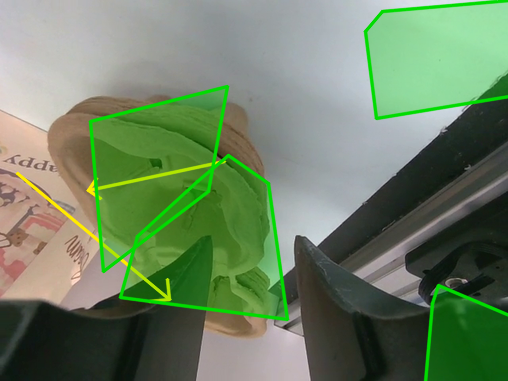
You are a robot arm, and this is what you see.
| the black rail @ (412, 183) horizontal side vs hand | right |
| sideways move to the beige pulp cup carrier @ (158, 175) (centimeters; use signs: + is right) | -5 |
